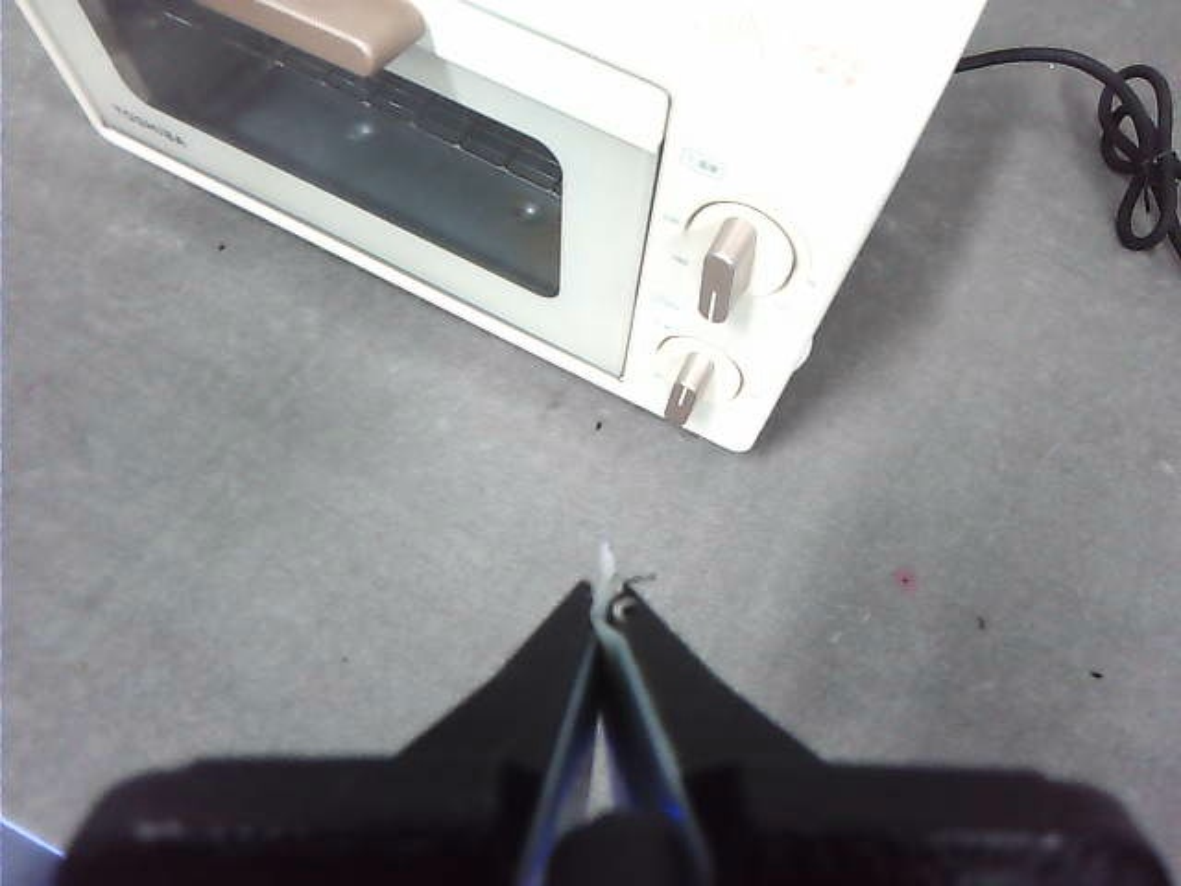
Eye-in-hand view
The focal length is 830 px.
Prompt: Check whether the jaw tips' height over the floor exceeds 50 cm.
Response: no

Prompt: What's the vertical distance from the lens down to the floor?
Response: 36.0 cm

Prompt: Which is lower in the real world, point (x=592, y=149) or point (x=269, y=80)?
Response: point (x=269, y=80)

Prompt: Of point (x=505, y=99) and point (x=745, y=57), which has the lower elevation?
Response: point (x=505, y=99)

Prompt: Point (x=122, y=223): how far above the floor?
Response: 0.0 cm

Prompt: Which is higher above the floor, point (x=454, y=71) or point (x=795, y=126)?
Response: point (x=795, y=126)

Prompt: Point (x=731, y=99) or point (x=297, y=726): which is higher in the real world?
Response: point (x=731, y=99)

